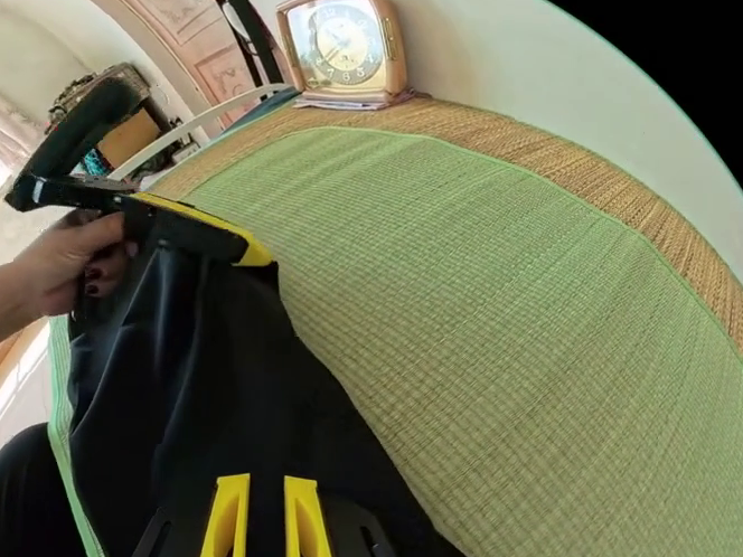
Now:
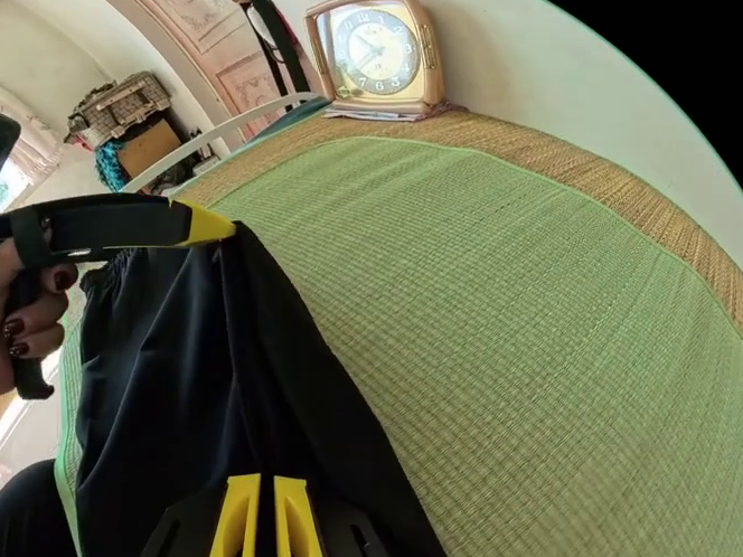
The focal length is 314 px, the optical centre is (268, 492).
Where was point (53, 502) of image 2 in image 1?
[47, 460]
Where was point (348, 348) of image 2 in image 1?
[289, 314]
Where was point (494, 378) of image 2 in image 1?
[407, 328]
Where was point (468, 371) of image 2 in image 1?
[385, 324]
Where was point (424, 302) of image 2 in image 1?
[354, 272]
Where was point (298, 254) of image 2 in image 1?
[255, 239]
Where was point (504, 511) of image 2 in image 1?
[411, 430]
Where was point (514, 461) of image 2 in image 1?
[420, 391]
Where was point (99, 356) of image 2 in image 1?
[84, 333]
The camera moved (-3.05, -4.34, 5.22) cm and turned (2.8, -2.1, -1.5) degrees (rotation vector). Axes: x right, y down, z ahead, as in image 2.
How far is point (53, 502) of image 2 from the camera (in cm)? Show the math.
Match in image 1: (47, 460)
Lens distortion: too large to triangulate
Estimated depth ≈ 29.7 cm
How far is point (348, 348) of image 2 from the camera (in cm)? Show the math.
Match in image 1: (289, 314)
Lens distortion: too large to triangulate
Estimated depth ≈ 23.8 cm
